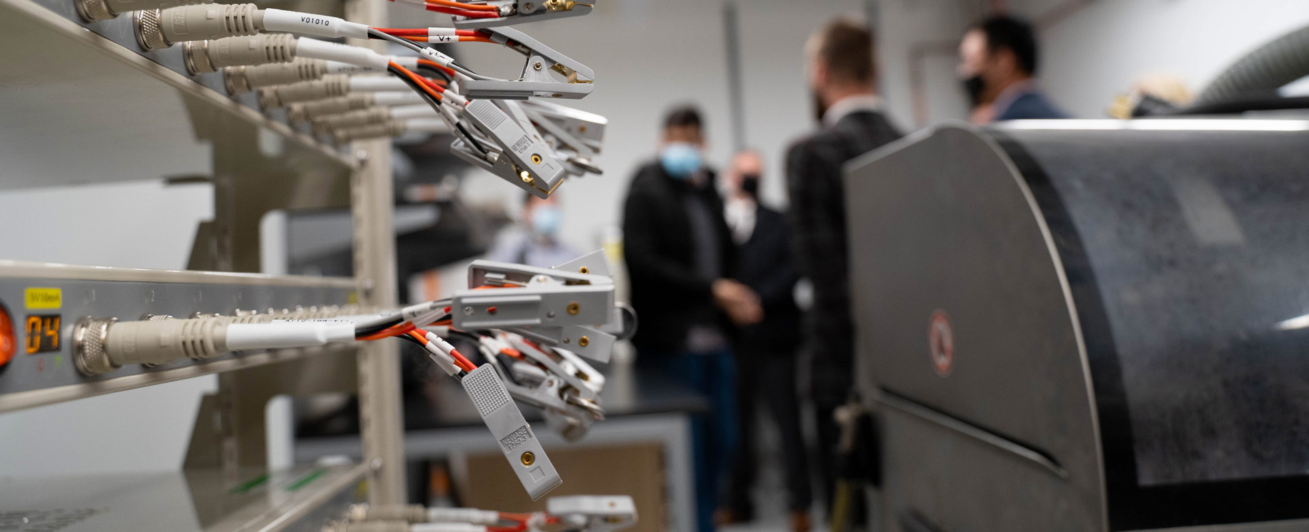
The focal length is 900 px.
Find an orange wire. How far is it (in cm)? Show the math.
Location: (461, 38)
Endpoints: (395, 35), (498, 43)
Size in pixels = √((498 - 395)² + (43 - 35)²) = 103 px
Actual size ≈ 4.8 cm
Distance = focal length × actual size / size in pixels = 900 × 4.8 / 103 = 41.9 cm
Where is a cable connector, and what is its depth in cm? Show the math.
Location: (191, 338)
Endpoints: (73, 348), (354, 328)
Size in pixels = √((354 - 73)² + (348 - 328)²) = 282 px
Actual size ≈ 12.2 cm
Distance = focal length × actual size / size in pixels = 900 × 12.2 / 282 = 38.9 cm
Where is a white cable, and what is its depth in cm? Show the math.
Location: (287, 334)
Endpoints: (227, 338), (354, 331)
Size in pixels = √((354 - 227)² + (338 - 331)²) = 127 px
Actual size ≈ 5.7 cm
Distance = focal length × actual size / size in pixels = 900 × 5.7 / 127 = 40.4 cm
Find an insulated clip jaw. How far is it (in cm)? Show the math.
Location: (530, 298)
Endpoints: (453, 298), (613, 298)
Size in pixels = 613 - 453 = 160 px
Actual size ≈ 6.9 cm
Distance = focal length × actual size / size in pixels = 900 × 6.9 / 160 = 38.8 cm
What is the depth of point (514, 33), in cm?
42.4
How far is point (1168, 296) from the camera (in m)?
0.499
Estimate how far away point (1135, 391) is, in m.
0.478
